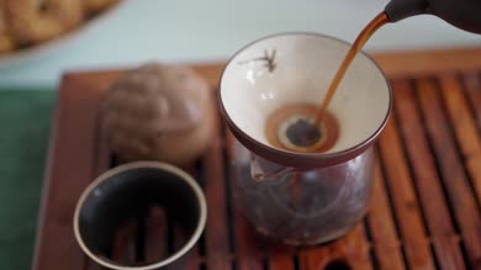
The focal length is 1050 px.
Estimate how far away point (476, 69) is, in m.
0.611
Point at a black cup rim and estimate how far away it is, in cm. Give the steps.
Pixel: (136, 168)
Endpoints: (74, 232), (205, 199)
Size in the image = √((205 − 74)² + (232 − 199)²) = 135 px
Actual size ≈ 6.5 cm
Distance = focal length × actual size ÷ size in the image = 1050 × 6.5 ÷ 135 = 50.6 cm
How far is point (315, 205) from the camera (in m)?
0.513
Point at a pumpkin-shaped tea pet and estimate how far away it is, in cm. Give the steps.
Pixel: (159, 115)
Endpoints: (102, 118), (213, 111)
Size in the image = √((213 − 102)² + (118 − 111)²) = 111 px
Actual size ≈ 5.8 cm
Distance = focal length × actual size ÷ size in the image = 1050 × 5.8 ÷ 111 = 54.9 cm
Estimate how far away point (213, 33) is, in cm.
67.5
